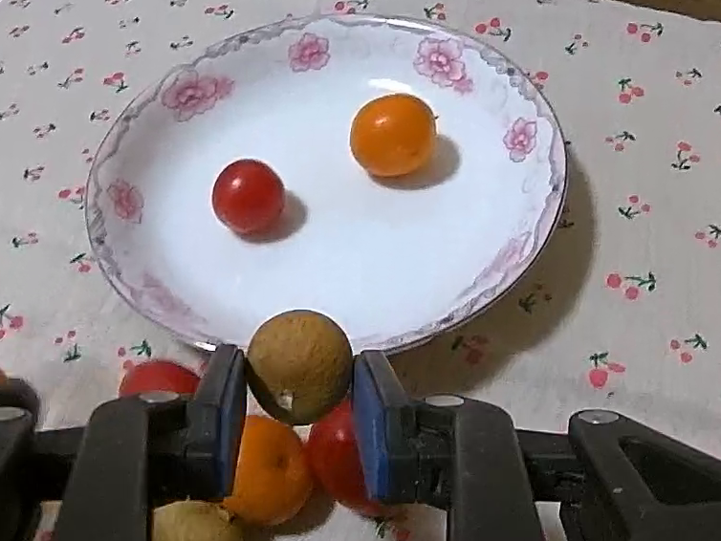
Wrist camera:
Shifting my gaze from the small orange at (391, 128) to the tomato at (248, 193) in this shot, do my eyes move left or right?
left
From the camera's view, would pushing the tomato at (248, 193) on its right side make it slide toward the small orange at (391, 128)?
no
